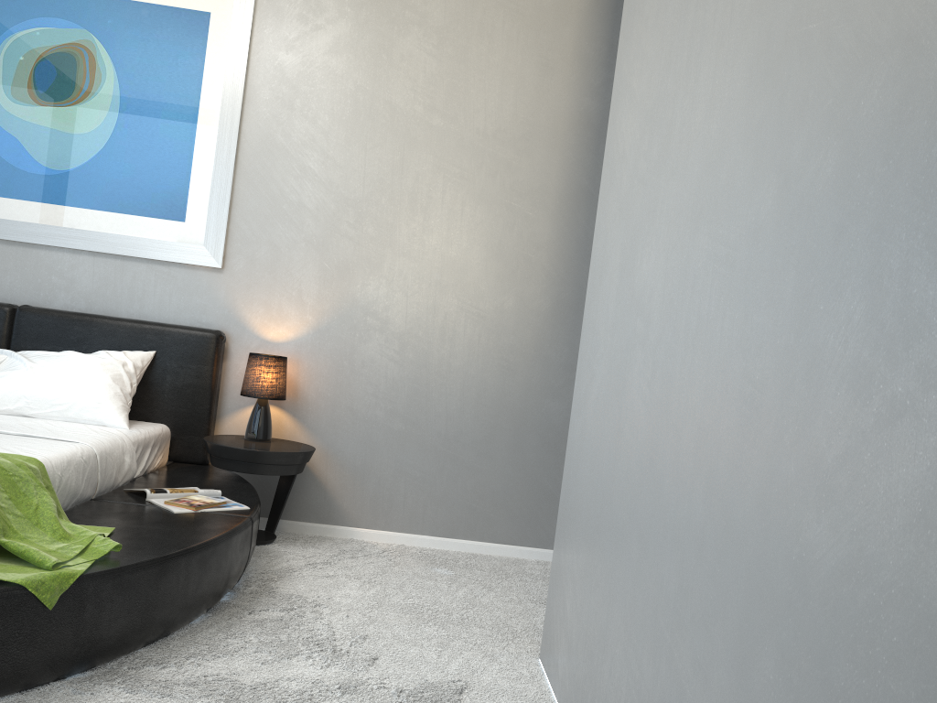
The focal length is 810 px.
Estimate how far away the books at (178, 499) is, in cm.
303.1
